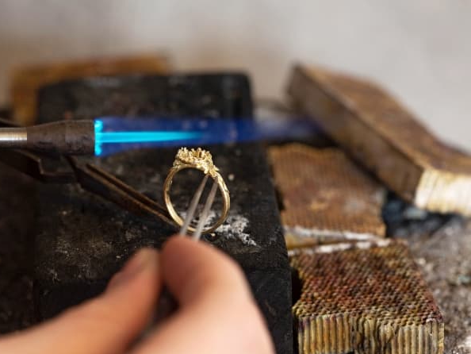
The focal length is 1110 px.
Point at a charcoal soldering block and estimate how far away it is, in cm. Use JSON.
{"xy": [120, 233], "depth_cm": 33.0}
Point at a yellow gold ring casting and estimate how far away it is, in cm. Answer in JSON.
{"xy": [204, 167], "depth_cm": 31.1}
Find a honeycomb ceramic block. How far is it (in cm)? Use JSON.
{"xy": [365, 305], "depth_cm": 33.3}
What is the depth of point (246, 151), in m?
0.371
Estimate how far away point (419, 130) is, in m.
0.412
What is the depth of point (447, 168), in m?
0.380
